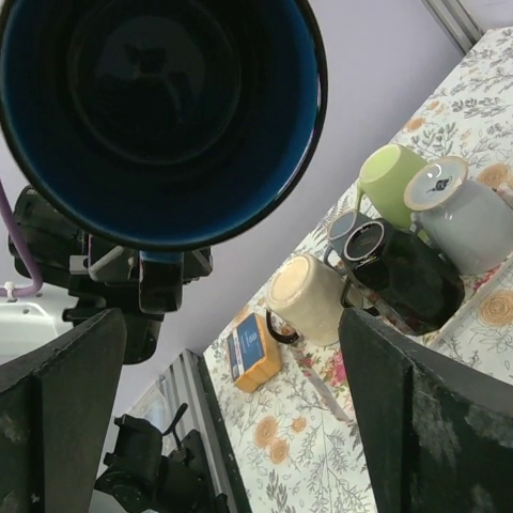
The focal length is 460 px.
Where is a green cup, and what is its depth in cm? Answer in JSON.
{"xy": [394, 162], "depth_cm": 50.7}
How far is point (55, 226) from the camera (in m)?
0.328
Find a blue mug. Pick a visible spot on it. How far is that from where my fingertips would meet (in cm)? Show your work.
Where the fingertips would meet: pixel (231, 318), depth: about 14.9 cm
Blue mug: pixel (161, 93), depth: about 16.9 cm
Ahead = object depth - fingertip depth = 16.9 - 14.9 = 2.0 cm
Right of the fingertips: about -2.6 cm
Down from the fingertips: about -8.0 cm
Total distance = sqrt(ahead^2 + right^2 + down^2) = sqrt(2.0^2 + (-2.6)^2 + (-8.0)^2) = 8.6 cm
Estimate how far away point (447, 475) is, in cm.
7.5
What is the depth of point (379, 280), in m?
0.436
